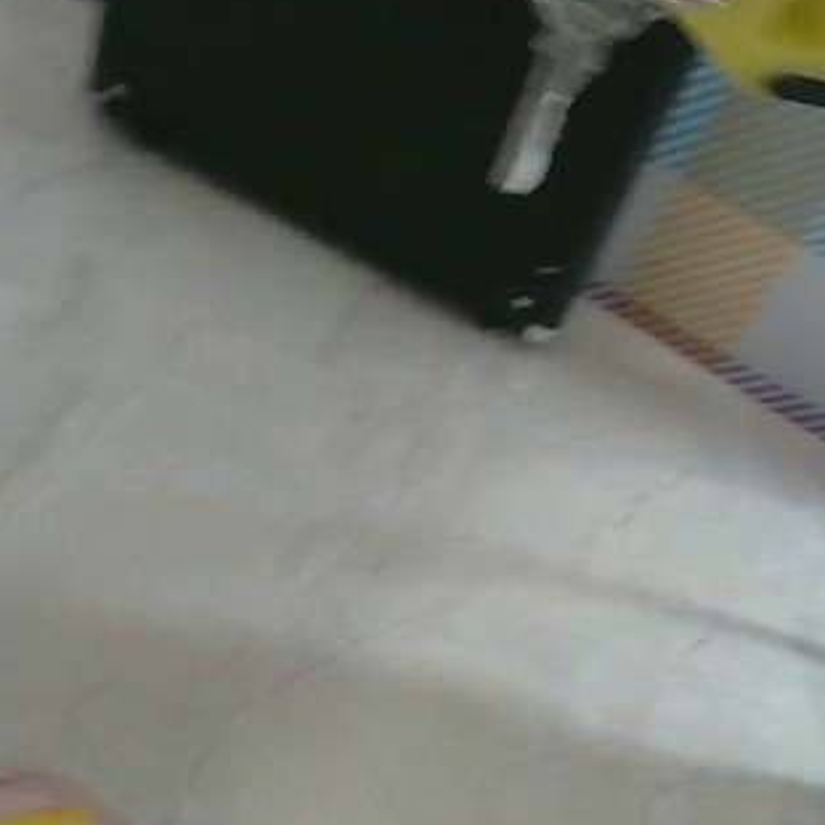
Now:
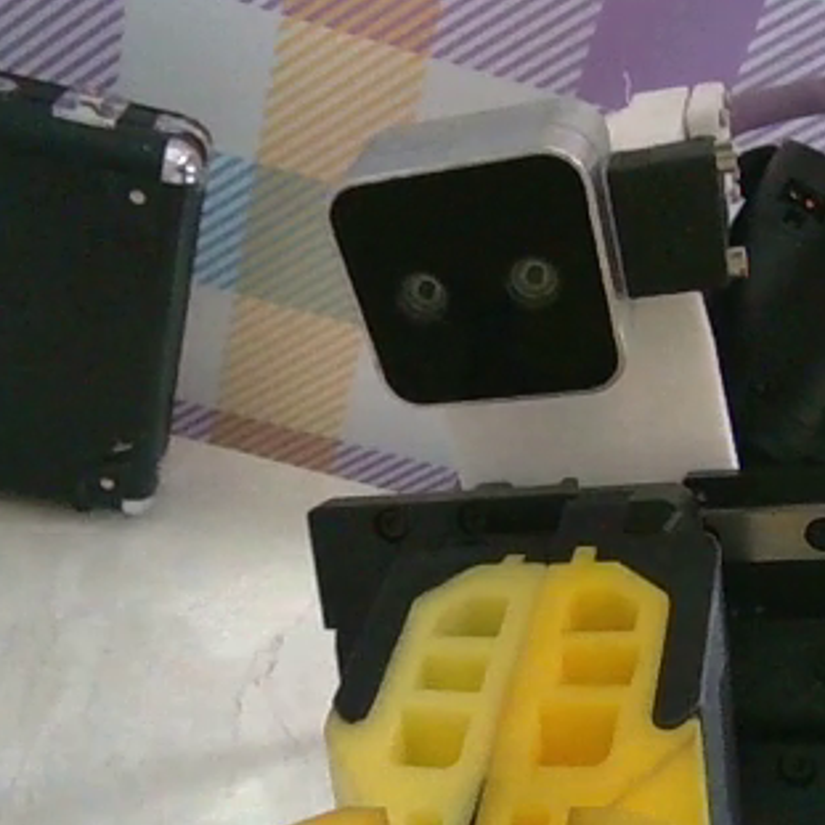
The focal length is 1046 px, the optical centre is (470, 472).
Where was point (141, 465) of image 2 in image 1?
[554, 299]
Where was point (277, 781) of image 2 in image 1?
[618, 617]
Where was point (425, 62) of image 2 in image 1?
out of view
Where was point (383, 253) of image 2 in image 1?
moved
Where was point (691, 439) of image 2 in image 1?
out of view
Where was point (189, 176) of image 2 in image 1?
hidden
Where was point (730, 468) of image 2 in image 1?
out of view
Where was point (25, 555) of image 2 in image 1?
[429, 345]
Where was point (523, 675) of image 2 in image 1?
moved
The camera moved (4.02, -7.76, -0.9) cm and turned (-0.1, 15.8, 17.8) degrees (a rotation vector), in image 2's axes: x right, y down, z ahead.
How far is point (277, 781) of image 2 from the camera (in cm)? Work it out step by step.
Same point in image 1: (618, 617)
Lens distortion: small
Without the rotation = (618, 617) rotated by (0.1, -15.8, -17.8) degrees = (369, 607)
Disparity in y = 607 − 781 = -174 px
Pixels from centre = 607 − 472 = 135 px
Depth = (focal length × move down − pixels from centre × move ahead) ÷ disparity = (1046 × (-7.76) − 135 × (-0.9)) ÷ (-174) = (-8116.96 − (-121.5)) ÷ (-174) = -7995.46 ÷ (-174) = 46.0 cm
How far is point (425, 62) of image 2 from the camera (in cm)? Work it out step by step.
Same point in image 1: out of view, so can't triangulate
Depth ≈ 60.4 cm
